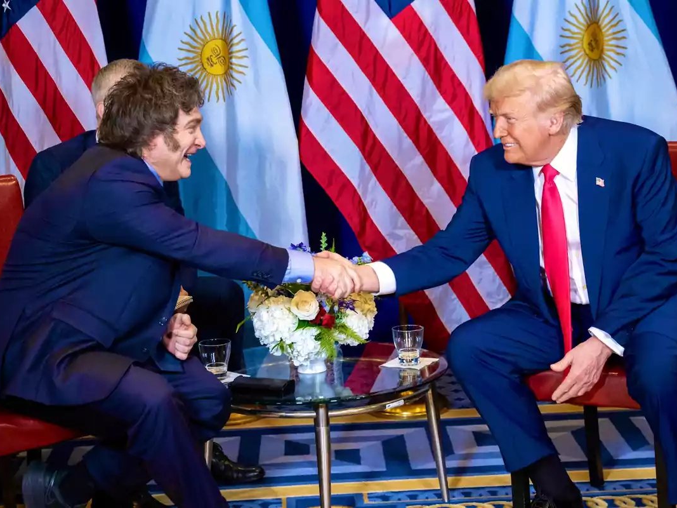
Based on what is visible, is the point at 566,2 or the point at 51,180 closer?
the point at 51,180

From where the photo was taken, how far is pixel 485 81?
409cm

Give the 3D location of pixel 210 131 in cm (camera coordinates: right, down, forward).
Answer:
(-57, -55, 404)

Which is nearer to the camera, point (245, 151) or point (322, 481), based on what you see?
point (322, 481)

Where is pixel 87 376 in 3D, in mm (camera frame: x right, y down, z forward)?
(-639, 312, 2285)

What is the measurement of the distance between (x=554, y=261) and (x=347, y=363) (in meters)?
0.75

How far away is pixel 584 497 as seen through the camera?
2.85 m

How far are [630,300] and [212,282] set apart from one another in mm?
1724

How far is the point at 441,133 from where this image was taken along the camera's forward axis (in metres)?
4.04

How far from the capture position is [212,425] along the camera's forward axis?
265cm

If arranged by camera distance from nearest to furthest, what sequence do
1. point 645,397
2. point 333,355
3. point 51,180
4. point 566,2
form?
point 645,397 < point 333,355 < point 51,180 < point 566,2

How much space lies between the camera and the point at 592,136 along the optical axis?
2724 mm

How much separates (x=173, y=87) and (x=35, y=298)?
2.24 feet

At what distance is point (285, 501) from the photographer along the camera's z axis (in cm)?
292

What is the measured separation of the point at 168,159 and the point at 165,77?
229mm

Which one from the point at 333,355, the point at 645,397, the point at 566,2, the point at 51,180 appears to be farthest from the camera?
the point at 566,2

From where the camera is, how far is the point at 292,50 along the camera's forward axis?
4654 mm

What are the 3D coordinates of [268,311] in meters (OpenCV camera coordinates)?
(-0.21, 0.17, 2.69)

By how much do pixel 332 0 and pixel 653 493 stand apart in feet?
7.88

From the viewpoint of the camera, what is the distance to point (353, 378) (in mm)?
2744

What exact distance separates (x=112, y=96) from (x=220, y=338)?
46.4 inches

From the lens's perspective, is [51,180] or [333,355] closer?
[333,355]

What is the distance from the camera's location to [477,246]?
300 centimetres
